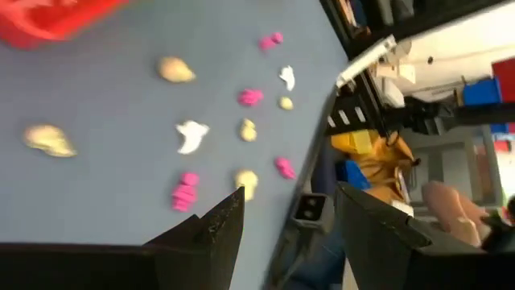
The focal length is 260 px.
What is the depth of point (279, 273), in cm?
31.2
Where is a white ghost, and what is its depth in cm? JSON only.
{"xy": [194, 130], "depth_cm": 24.7}
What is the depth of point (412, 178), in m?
1.334
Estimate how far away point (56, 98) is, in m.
0.176
